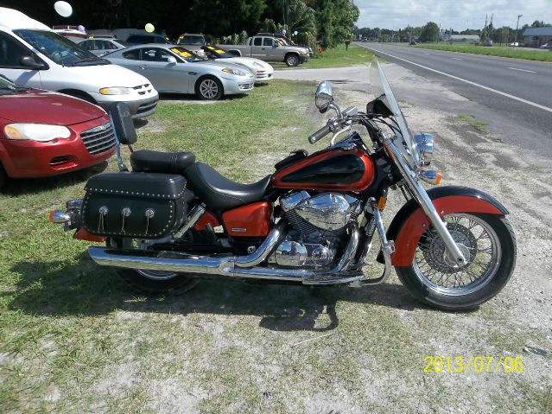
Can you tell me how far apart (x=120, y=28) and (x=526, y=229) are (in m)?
40.5

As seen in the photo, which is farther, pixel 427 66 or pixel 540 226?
pixel 427 66

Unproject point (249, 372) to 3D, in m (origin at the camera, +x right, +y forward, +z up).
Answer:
(-0.16, 2.49, -0.96)

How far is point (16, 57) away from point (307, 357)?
6994mm

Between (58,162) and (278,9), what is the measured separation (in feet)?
104

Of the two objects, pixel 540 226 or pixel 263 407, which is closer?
pixel 263 407

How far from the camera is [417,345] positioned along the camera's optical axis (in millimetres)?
2696

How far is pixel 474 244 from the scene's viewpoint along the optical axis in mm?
2972

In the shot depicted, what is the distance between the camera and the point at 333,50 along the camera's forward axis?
1774 inches

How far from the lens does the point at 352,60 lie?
29568mm

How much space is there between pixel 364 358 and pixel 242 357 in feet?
2.43

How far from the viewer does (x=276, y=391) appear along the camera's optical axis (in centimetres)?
236

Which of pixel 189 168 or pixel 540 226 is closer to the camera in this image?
pixel 189 168

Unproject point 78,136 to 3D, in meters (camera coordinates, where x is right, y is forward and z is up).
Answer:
(-2.28, 4.94, 0.81)

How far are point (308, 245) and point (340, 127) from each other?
0.80 m

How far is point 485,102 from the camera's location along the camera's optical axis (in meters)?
11.1

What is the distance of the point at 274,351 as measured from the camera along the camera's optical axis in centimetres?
267

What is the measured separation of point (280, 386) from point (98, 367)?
1.07 metres

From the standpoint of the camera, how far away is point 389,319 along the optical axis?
2.95 m

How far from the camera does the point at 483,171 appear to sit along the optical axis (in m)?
5.75

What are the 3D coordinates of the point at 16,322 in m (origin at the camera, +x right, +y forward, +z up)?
(-1.73, 2.85, -0.77)

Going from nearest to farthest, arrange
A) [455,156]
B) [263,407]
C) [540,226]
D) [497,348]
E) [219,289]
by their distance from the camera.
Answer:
[263,407] → [497,348] → [219,289] → [540,226] → [455,156]

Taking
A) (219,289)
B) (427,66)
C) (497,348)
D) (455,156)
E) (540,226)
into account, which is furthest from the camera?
(427,66)
